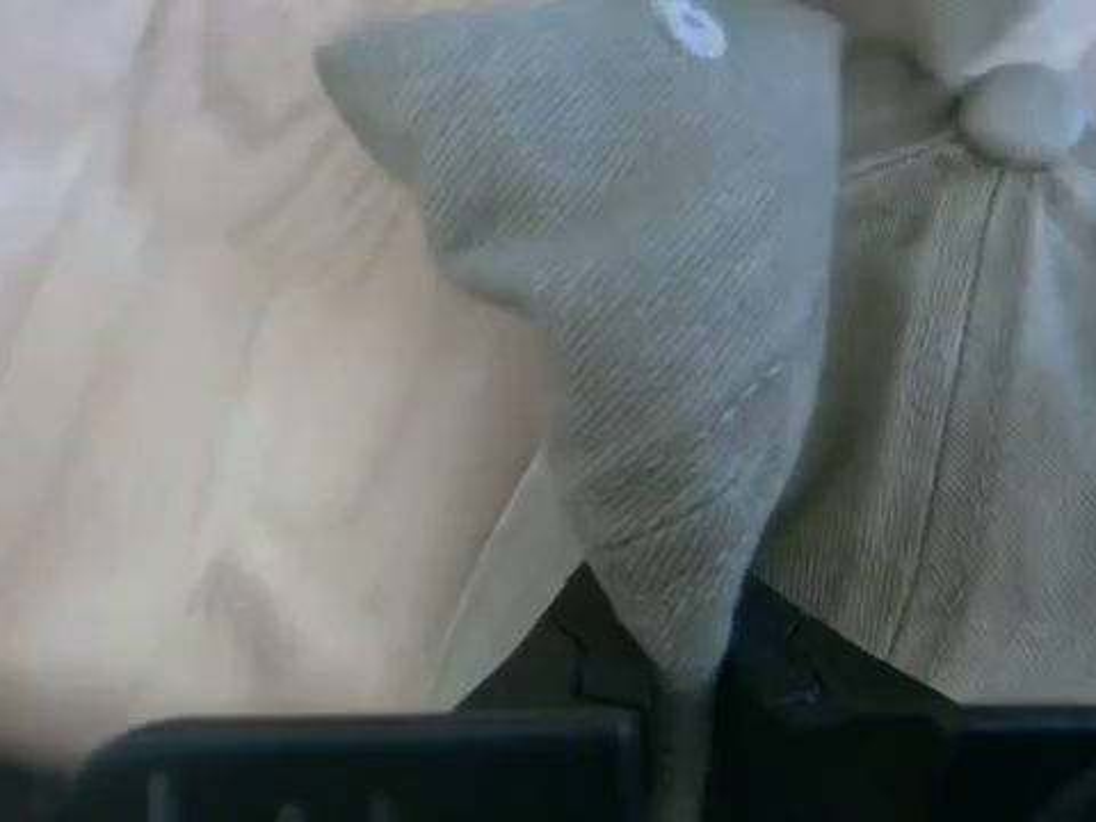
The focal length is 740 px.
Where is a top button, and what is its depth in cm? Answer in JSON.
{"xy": [1024, 113], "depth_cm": 13.8}
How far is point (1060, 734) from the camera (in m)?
0.035
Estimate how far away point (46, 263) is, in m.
0.142
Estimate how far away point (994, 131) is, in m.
0.139
